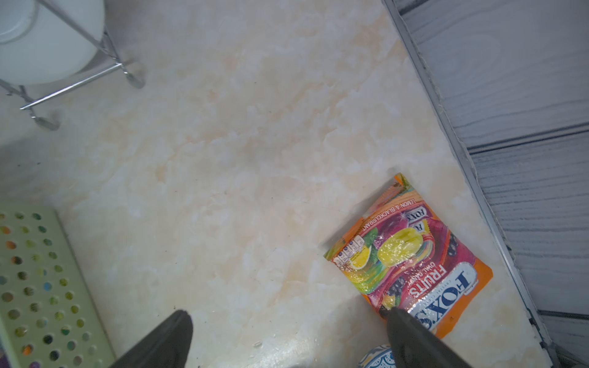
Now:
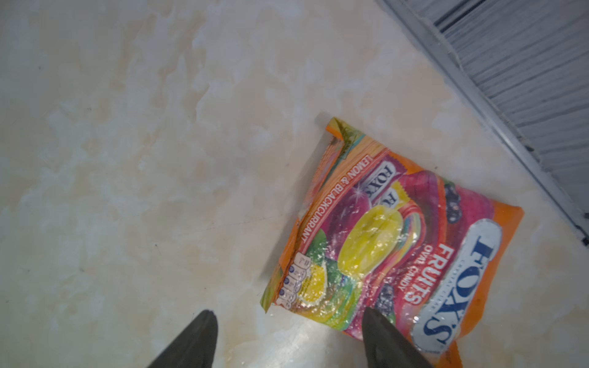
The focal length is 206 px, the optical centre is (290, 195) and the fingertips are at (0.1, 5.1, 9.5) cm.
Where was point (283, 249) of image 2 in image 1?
[347, 231]
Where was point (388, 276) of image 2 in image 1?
[404, 271]
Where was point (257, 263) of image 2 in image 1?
[324, 235]
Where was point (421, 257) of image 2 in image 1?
[426, 268]
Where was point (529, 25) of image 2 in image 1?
[518, 172]
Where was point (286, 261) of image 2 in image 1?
[349, 237]
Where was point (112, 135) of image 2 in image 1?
[275, 130]
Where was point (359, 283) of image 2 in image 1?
[386, 269]
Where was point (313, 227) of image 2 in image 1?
[372, 225]
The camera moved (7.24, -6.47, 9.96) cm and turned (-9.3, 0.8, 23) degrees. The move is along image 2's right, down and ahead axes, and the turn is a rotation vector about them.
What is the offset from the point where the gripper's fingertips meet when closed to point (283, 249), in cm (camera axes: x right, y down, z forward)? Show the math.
Same point in image 1: (347, 231)
Lens distortion: small
Corrected for the turn = (347, 231) rotated by (9.3, -0.8, -23) degrees = (346, 174)
Disparity in y = 174 - 249 = -75 px
Pixels from centre = 174 - 195 = -21 px
Depth = (focal length * move down - pixels from centre * move ahead) / disparity = (206 * (-6.47) - (-21) * 9.96) / (-75) = (-1332.82 - (-209.16)) / (-75) = -1123.66 / (-75) = 15.0 cm
Right of the camera: about -0.5 cm
Down from the camera: about 3.6 cm
From the fingertips = (right, down, depth) - fingertips = (-0.5, 3.6, 15.0) - (0.1, 5.1, 9.5) = (-0.6, -1.5, 5.5) cm
Between the fingers? no
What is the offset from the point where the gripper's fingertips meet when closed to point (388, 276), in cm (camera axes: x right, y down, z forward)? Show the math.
Same point in image 1: (404, 271)
Lens distortion: small
Corrected for the turn = (404, 271) rotated by (9.3, -0.8, -23) degrees = (411, 188)
Disparity in y = 188 - 276 = -88 px
Pixels from centre = 188 - 195 = -7 px
Depth = (focal length * move down - pixels from centre * move ahead) / disparity = (206 * (-6.47) - (-7) * 9.96) / (-88) = (-1332.82 - (-69.72)) / (-88) = -1263.1 / (-88) = 14.4 cm
Right of the camera: about 6.8 cm
Down from the camera: about 5.2 cm
From the fingertips = (right, down, depth) - fingertips = (6.8, 5.2, 14.4) - (0.1, 5.1, 9.5) = (6.7, 0.1, 4.9) cm
Between the fingers? no
